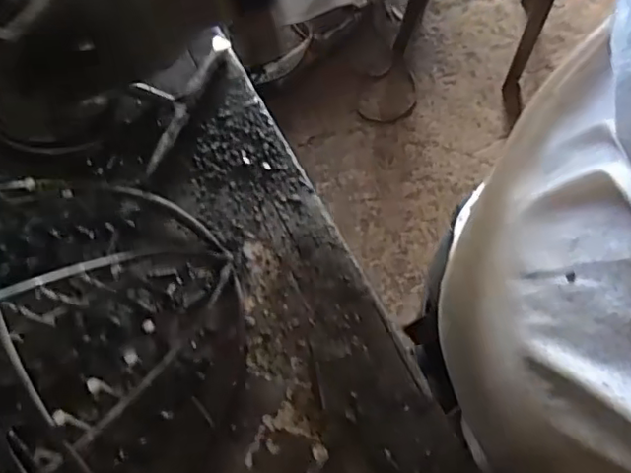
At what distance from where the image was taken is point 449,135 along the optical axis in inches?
56.44

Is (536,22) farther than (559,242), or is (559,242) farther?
(536,22)

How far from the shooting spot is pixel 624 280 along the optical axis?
0.838 ft

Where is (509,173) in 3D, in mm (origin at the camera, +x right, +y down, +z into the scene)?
(109, -37, 340)

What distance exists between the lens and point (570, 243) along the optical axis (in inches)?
10.85

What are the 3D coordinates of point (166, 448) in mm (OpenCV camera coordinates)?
(-88, 122, 364)

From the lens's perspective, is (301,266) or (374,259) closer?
(301,266)

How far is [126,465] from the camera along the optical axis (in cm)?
35.7

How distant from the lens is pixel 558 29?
1546 mm

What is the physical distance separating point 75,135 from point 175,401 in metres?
0.212

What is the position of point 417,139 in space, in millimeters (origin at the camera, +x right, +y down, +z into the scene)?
(243, -238, 1428)

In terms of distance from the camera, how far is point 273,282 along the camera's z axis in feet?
1.319

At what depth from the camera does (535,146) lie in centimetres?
33.0

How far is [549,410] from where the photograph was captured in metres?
0.287

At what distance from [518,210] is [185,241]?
0.220 meters

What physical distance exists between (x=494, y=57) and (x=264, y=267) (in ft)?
4.325

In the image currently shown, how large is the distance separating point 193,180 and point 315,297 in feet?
0.403

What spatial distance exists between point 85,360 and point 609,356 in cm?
29.6

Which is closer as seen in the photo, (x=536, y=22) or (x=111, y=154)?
(x=111, y=154)

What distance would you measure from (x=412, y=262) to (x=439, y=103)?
1.378 feet

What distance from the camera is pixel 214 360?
384mm

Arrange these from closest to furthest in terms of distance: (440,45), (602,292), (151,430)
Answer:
(602,292) → (151,430) → (440,45)

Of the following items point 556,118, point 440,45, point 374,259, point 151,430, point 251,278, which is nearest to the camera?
point 556,118
